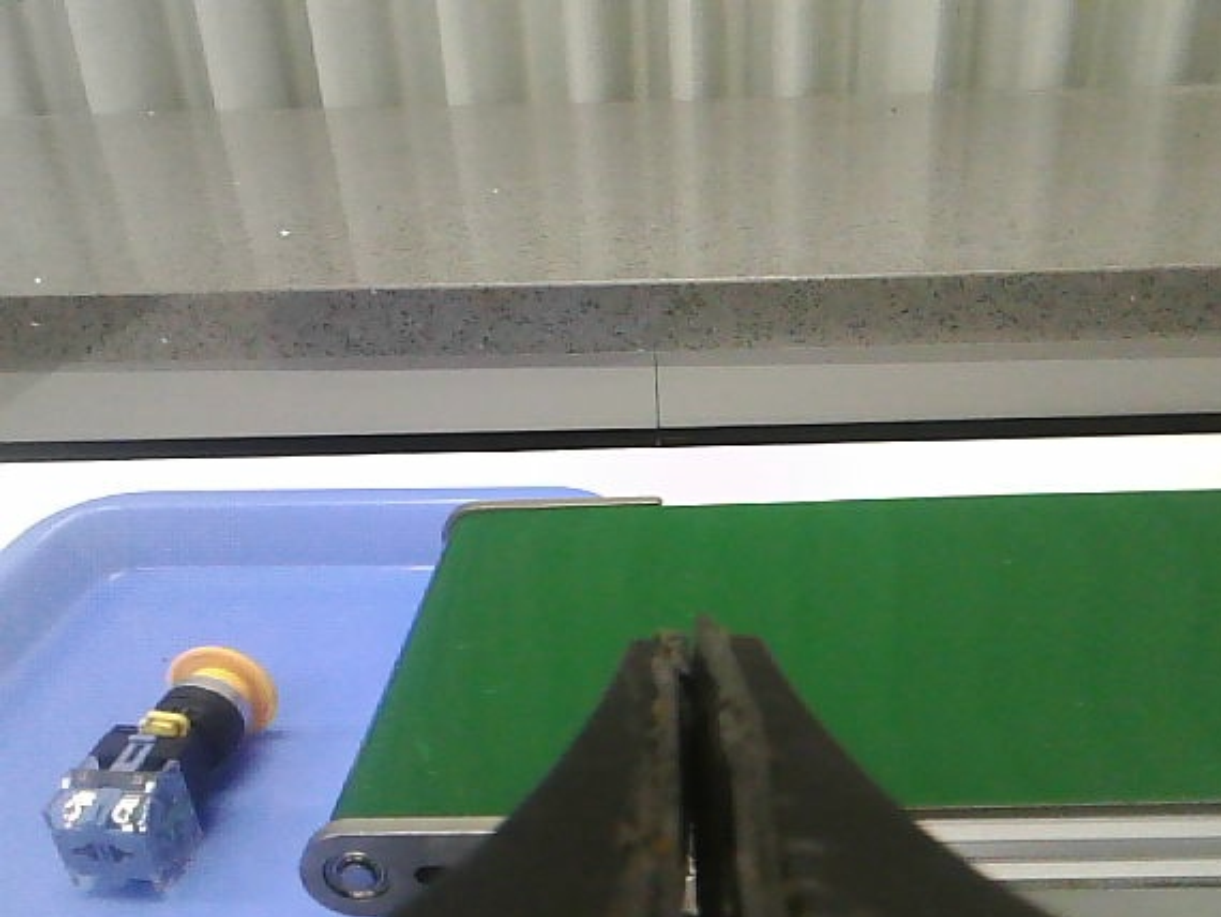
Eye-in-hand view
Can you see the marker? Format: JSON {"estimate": false}
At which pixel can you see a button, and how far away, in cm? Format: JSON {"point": [161, 750], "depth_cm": 32.5}
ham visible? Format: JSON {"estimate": false}
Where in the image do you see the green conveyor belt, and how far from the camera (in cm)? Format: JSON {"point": [900, 643], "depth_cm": 30.6}
